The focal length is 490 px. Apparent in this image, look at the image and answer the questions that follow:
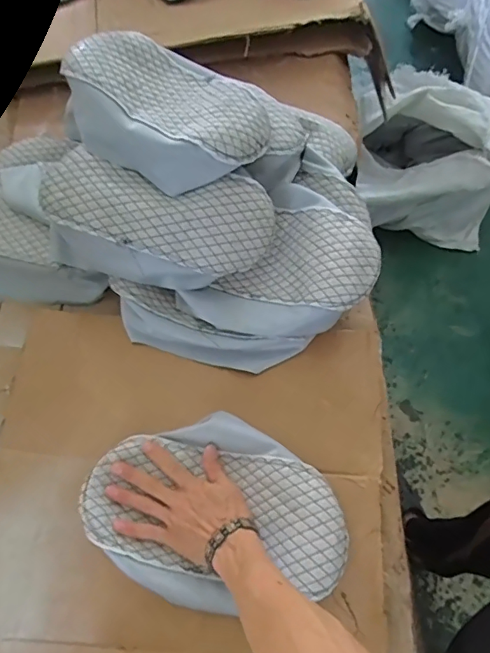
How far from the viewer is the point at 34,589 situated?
0.57 metres

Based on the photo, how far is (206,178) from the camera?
65.4 cm

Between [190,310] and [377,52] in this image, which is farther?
[377,52]

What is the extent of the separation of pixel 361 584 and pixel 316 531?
9.6cm

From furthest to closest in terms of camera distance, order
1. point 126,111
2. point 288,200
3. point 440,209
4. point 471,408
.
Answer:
point 440,209 → point 471,408 → point 288,200 → point 126,111

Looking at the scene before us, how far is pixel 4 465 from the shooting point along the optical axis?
2.071 ft

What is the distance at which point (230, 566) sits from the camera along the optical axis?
0.51 meters

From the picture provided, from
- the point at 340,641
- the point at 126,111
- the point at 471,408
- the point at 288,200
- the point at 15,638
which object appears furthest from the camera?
the point at 471,408

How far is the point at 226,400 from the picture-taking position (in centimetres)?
65.6

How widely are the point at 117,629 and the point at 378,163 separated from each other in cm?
145.5

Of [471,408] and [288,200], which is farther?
[471,408]

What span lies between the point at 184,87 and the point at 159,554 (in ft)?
2.08

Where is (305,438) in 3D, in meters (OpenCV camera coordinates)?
(0.080, 0.147, 0.638)

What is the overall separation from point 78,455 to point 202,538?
0.20 m

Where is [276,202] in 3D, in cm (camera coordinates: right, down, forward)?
(4.8, -18.8, 73.7)

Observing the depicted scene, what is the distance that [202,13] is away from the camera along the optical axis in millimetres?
1068

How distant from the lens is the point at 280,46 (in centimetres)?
103.0

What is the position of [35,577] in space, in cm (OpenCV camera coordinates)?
(-25.0, 29.9, 58.0)

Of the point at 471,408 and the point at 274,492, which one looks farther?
the point at 471,408

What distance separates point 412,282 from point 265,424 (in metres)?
1.08

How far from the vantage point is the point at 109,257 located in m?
0.66

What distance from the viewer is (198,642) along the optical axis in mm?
558

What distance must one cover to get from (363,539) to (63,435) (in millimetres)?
410
